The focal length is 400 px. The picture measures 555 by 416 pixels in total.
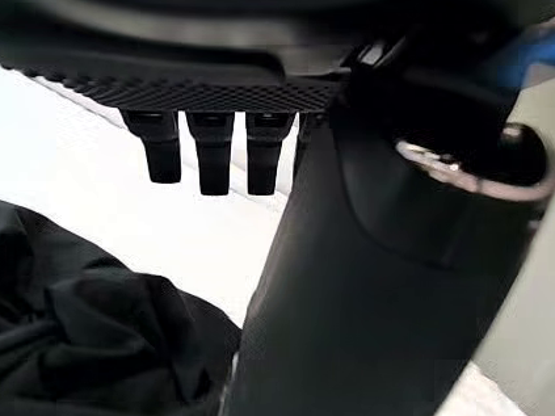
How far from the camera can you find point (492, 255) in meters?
0.06

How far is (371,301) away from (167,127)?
0.316 ft

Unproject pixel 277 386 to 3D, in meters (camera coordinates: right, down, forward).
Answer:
(0.000, 0.032, 0.074)

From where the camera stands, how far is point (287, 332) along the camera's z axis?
69 millimetres

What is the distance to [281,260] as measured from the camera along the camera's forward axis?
7.0 centimetres

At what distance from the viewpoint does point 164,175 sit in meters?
0.16

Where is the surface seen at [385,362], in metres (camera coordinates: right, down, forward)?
(0.017, 0.025, 0.067)

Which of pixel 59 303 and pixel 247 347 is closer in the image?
pixel 247 347

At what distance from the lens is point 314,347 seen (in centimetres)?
6.8

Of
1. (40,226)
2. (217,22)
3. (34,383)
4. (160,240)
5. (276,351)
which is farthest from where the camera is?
(160,240)

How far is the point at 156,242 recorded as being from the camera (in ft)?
1.47

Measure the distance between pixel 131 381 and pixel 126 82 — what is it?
0.721 ft

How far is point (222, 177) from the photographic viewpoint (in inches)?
6.72

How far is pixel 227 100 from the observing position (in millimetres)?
89

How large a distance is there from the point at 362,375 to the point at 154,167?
119mm

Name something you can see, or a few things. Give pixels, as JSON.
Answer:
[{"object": "black folds", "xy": [0, 356]}]

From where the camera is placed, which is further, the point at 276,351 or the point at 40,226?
the point at 40,226

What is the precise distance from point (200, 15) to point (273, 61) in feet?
0.05
